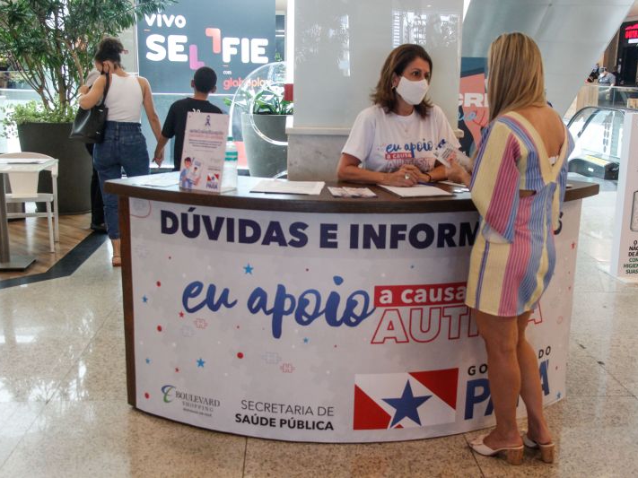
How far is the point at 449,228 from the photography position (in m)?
2.62

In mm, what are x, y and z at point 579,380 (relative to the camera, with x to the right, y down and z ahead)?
(1300, 708, 3355)

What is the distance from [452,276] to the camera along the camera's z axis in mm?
2650

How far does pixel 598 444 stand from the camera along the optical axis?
273cm

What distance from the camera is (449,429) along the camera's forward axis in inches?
109

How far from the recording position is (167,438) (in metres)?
2.73

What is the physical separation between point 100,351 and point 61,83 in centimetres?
441

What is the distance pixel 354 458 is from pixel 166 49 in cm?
884

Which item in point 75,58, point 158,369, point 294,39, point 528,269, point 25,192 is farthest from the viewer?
point 75,58

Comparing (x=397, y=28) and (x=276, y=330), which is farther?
(x=397, y=28)

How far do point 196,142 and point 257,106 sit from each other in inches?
209

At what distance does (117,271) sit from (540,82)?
3.74 m

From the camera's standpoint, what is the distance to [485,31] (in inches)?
360

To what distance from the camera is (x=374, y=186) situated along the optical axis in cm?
297

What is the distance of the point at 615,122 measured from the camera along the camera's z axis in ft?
32.9

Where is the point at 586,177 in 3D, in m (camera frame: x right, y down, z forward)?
(4.19, -0.97, 10.52)

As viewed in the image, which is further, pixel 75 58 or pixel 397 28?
pixel 75 58

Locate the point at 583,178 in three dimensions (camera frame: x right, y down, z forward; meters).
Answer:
(4.12, -0.94, 10.46)

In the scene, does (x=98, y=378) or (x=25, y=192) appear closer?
(x=98, y=378)

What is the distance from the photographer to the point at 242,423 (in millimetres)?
2737

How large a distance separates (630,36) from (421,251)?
88.7 feet

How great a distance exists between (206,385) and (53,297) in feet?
7.27

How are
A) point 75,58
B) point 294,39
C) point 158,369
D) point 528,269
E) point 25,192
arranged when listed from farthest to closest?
point 75,58
point 25,192
point 294,39
point 158,369
point 528,269
